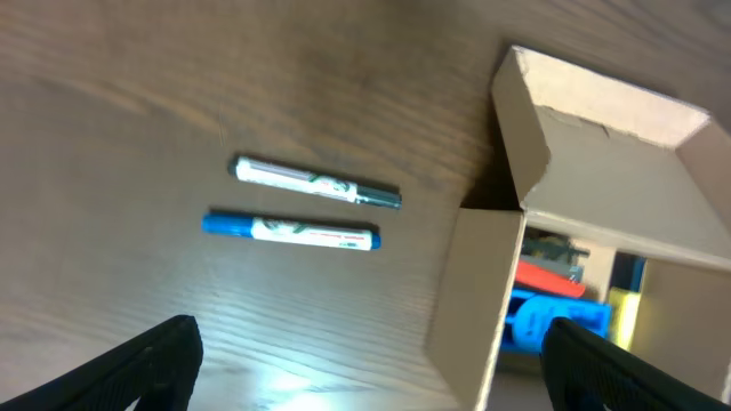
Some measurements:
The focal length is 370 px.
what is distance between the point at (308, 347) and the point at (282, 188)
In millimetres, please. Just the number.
135
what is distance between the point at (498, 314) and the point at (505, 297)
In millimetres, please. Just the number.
12
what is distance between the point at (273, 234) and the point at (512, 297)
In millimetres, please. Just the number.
205
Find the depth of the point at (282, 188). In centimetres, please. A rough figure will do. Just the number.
30
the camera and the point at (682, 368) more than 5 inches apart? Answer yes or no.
yes
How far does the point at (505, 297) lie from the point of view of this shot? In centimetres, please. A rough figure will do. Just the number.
23
